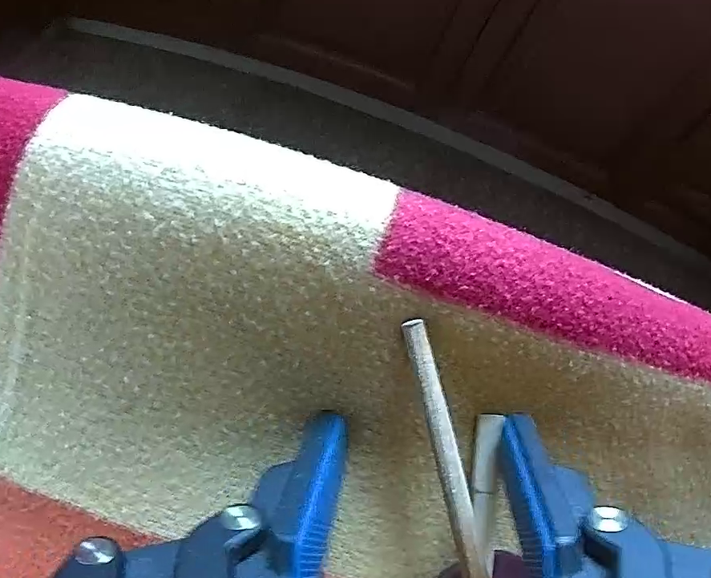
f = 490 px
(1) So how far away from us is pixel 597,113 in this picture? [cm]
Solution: approx. 74.3 cm
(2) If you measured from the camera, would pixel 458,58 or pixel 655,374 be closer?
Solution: pixel 655,374
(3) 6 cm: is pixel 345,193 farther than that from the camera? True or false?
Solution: true
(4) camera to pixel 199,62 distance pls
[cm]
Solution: approx. 87.5 cm
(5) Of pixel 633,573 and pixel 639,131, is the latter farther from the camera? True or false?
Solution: true
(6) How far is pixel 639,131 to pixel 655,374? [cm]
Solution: approx. 80.4 cm
